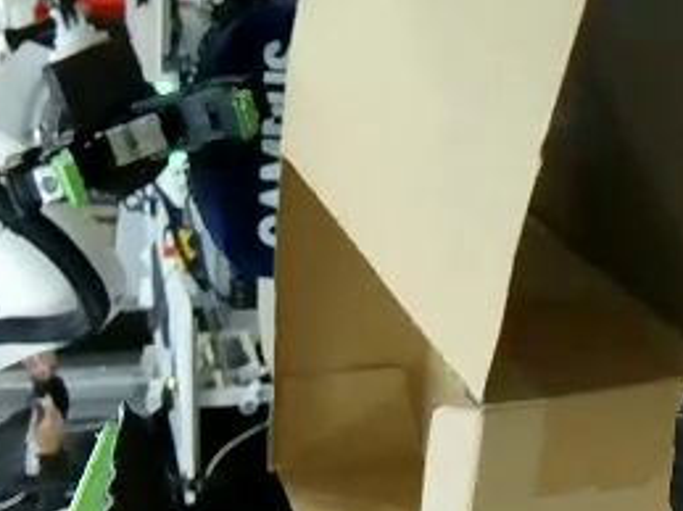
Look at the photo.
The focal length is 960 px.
- What depth would a depth sensor at the camera report for pixel (399, 230) (cm)? Leave out the unit.
= 29.5
- What depth would a depth sensor at the camera report for the box near (454, 206) (cm)? Leave out the unit.
= 25.8
- What depth would a depth sensor at the camera report for pixel (468, 325) (cm)? Leave out the unit.
= 24.8
- What depth would a depth sensor at the camera report for pixel (207, 201) (cm)? Leave out the unit.
= 66.1
- What depth would a depth sensor at the camera report for pixel (25, 85) (cm)? Leave out the unit.
= 57.0
- What depth would a depth sensor at the camera report for pixel (312, 306) (cm)? Leave out the unit.
= 48.0
- What's the camera's distance to pixel (465, 69) (cm)? Leave out the unit.
= 25.8
